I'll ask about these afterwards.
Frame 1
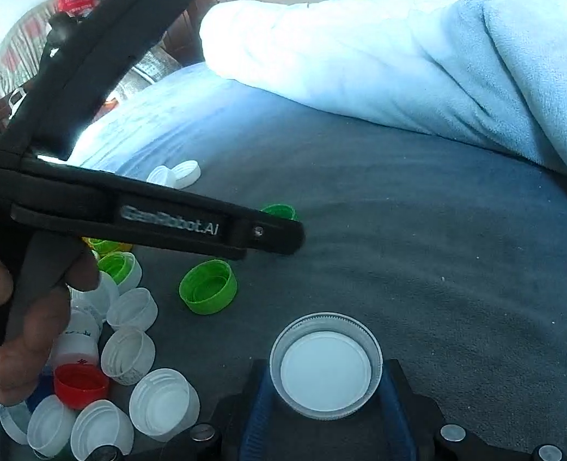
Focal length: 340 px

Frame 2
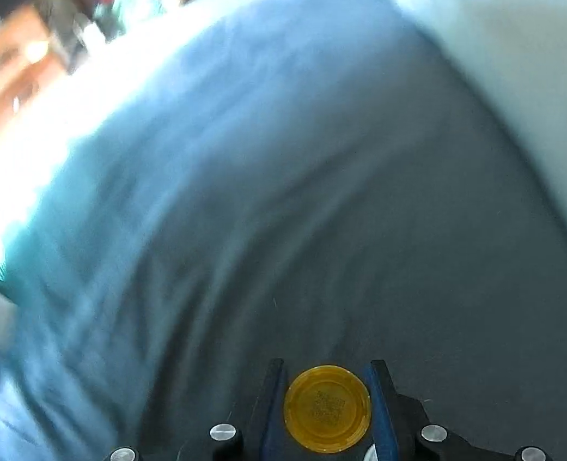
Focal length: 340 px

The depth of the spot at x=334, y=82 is 30.6 centimetres.
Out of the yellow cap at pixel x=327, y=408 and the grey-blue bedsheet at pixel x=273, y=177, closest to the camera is the yellow cap.
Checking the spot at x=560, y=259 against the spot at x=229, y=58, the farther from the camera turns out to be the spot at x=229, y=58.
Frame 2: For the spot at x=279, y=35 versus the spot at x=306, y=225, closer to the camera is the spot at x=306, y=225.
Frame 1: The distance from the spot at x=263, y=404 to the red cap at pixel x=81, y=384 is 11.3 centimetres.
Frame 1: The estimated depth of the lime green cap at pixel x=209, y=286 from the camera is 17.5 centimetres.
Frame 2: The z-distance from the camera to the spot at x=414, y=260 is 18.5 centimetres.
